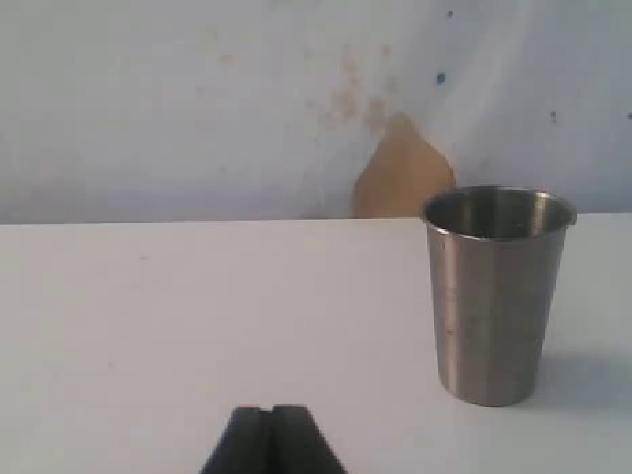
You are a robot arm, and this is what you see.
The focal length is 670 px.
What's the distance to the steel tumbler from the camera position (metres)? Its depth is about 0.39 m.
Give your best guess for how wide the steel tumbler is. Report lengths in metres. That'd be about 0.07 m.
Give the true size of the steel tumbler along its longest axis. Report lengths in metres. 0.14 m or so.
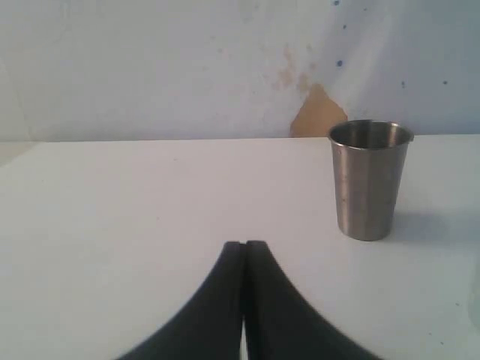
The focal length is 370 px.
What's the distance to the steel tumbler from the camera position (metres)? Its depth is about 0.39 m.
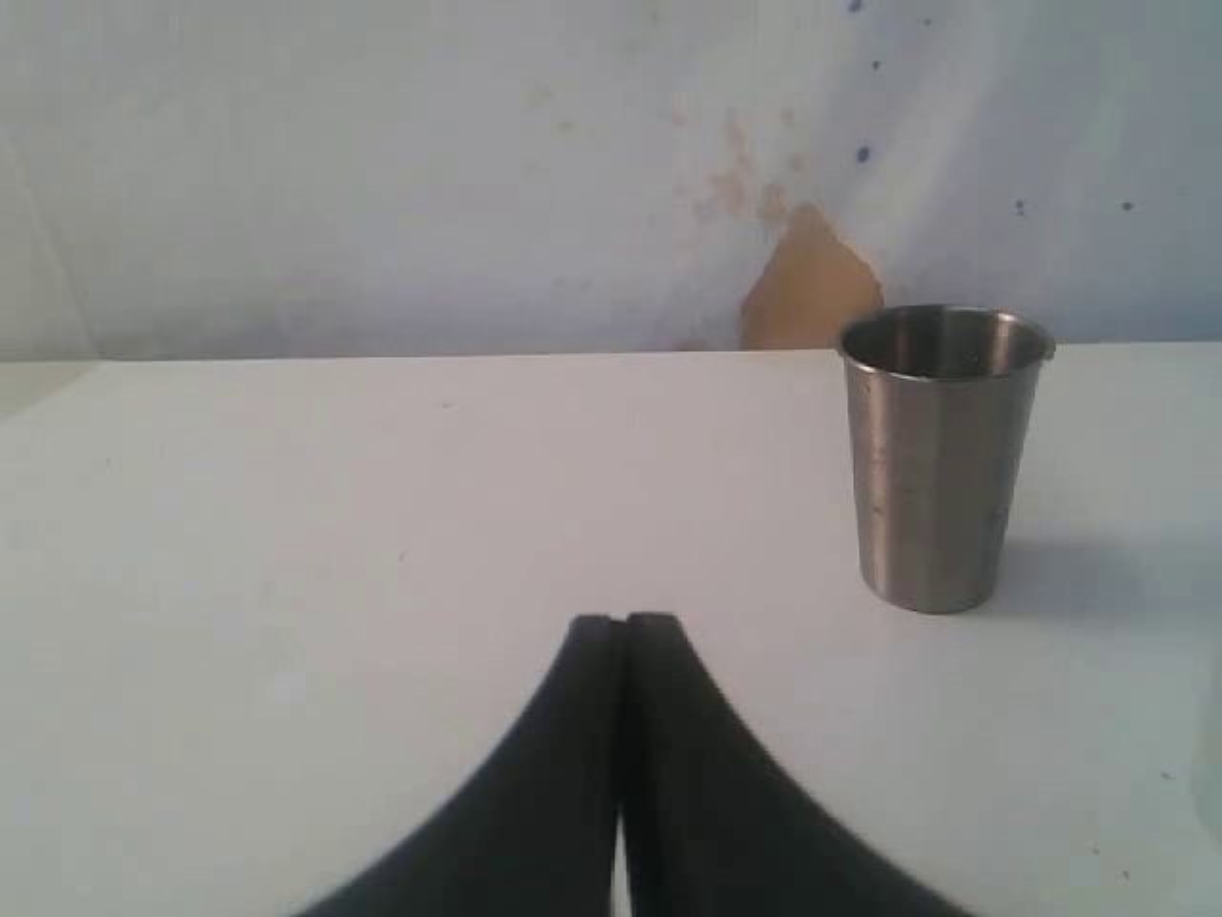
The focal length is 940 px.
What's the distance to the steel tumbler from the camera position (metres)? Its depth is about 0.39 m.
